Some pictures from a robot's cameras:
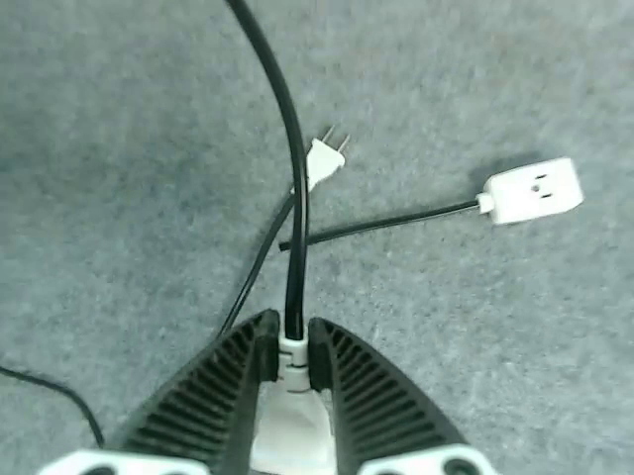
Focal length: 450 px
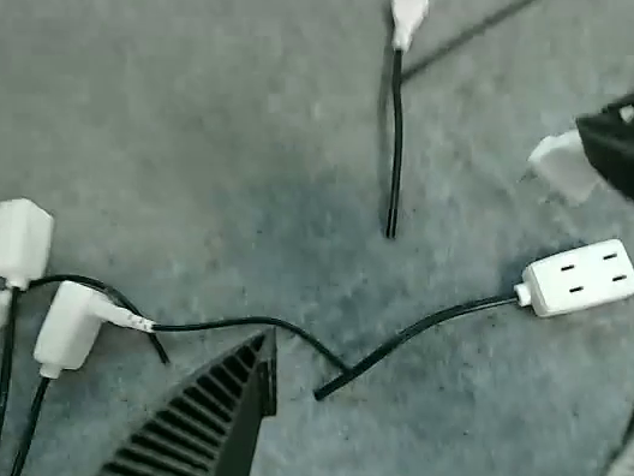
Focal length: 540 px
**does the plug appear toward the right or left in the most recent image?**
Right.

